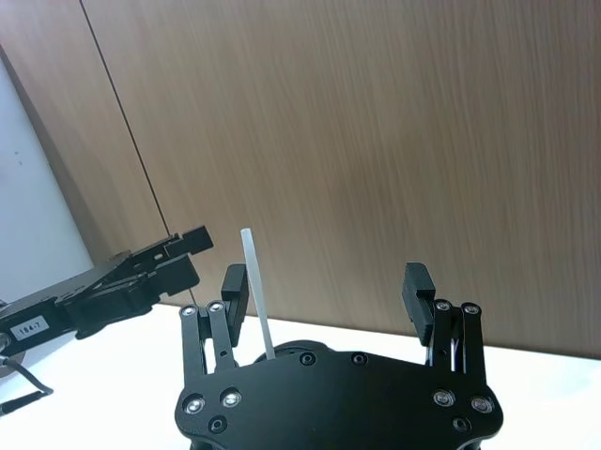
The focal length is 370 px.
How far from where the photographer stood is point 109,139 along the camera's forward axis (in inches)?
33.07

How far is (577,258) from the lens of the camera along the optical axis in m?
0.387

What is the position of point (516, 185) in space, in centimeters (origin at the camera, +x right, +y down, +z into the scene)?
(23.0, -4.3, 39.5)

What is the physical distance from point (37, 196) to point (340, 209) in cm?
104.4

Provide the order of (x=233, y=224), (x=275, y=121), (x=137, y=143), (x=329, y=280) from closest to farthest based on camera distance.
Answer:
(x=275, y=121)
(x=329, y=280)
(x=233, y=224)
(x=137, y=143)

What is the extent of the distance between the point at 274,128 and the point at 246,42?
0.125 meters

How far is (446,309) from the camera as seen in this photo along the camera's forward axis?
0.152 m

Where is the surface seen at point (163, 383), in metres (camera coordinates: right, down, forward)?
(-0.218, 0.251, 0.576)

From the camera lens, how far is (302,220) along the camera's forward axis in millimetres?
594

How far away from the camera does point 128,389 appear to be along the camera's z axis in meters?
0.587

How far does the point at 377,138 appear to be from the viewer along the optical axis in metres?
0.468

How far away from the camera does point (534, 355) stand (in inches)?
16.55

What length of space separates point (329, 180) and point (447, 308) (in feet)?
1.299

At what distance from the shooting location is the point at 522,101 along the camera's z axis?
1.175 ft

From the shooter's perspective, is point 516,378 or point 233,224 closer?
point 516,378

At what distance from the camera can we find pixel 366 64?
438 millimetres

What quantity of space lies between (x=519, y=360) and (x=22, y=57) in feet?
3.985

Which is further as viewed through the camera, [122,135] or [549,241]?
[122,135]

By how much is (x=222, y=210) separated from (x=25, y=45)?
2.223 ft

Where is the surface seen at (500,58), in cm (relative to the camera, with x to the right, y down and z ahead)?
(19.3, -16.2, 35.5)

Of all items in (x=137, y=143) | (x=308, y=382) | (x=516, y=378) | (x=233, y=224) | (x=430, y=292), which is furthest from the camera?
(x=137, y=143)

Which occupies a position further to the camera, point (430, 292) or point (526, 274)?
point (526, 274)

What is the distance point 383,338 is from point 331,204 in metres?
0.219
